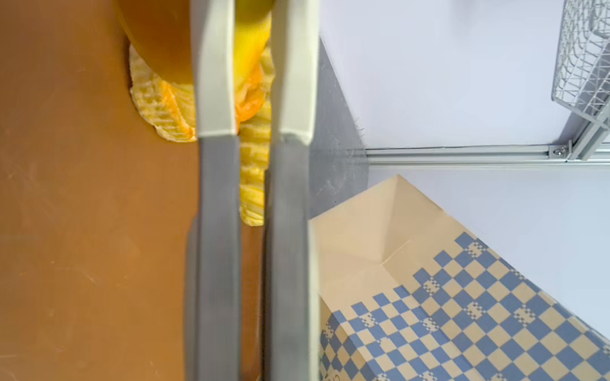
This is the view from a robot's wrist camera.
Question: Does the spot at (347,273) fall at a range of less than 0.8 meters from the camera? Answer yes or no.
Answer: yes

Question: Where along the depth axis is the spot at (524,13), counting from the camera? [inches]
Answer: 21.6

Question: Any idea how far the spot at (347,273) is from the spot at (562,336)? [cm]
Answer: 16.2

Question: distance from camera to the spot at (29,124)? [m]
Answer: 0.141

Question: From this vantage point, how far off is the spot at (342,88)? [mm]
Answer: 707

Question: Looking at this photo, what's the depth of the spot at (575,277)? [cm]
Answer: 81.1

